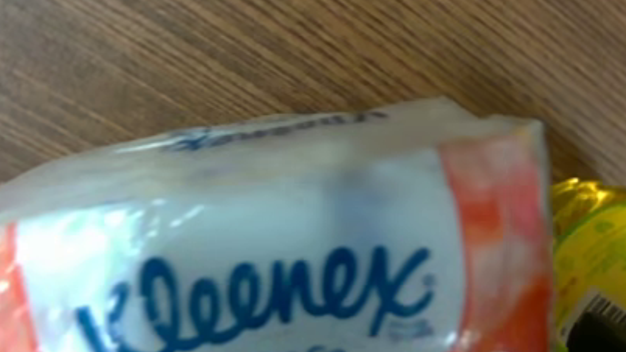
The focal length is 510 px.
whats closer to the camera pixel (561, 290) or pixel (263, 344)
Answer: Pixel (263, 344)
How much distance separates the camera from pixel (589, 134)?
Answer: 6.6 in
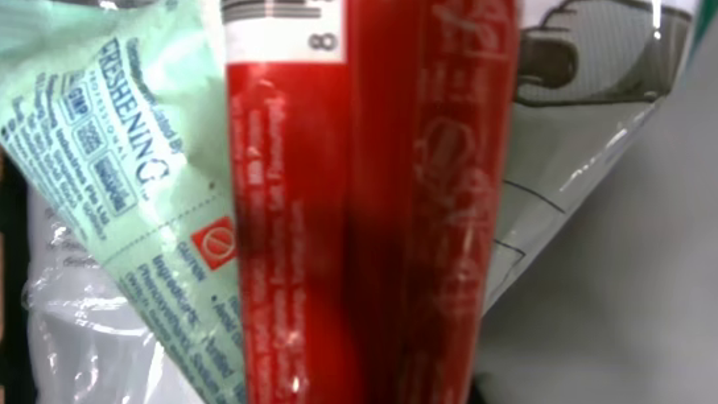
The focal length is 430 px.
How much distance separates the camera from pixel (631, 296)?
Answer: 4.1 in
